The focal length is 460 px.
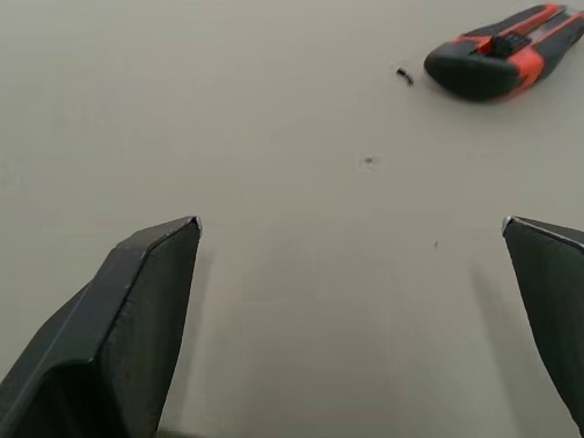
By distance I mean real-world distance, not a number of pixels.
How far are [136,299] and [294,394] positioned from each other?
1.74 inches

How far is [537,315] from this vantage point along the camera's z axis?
86mm

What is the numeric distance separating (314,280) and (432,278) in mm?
32

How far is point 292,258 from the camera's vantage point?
0.396 ft

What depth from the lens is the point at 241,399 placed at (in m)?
0.096

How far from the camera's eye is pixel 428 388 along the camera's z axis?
0.099 m

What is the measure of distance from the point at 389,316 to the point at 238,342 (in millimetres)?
37

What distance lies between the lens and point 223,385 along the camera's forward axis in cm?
9.7

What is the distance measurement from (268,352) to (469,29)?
214mm

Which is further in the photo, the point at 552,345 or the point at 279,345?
the point at 279,345

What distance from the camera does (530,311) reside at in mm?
89

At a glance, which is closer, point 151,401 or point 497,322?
point 151,401

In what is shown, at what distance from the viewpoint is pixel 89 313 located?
0.065m

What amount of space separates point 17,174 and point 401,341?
0.390 feet

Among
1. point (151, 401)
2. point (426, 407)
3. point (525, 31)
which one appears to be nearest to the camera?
point (151, 401)

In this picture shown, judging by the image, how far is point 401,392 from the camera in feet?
0.323

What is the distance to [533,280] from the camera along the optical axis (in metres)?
0.088

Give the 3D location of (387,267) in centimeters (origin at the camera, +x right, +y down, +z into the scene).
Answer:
(2.5, 1.3, 12.2)

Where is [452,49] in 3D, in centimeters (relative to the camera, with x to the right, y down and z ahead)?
(6.9, -7.3, 19.2)

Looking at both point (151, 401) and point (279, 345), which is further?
point (279, 345)

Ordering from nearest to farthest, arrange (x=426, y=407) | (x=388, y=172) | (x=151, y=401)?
(x=151, y=401) < (x=426, y=407) < (x=388, y=172)

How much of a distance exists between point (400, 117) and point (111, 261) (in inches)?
5.19

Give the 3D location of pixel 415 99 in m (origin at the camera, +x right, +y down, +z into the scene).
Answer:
(0.051, -0.050, 0.187)
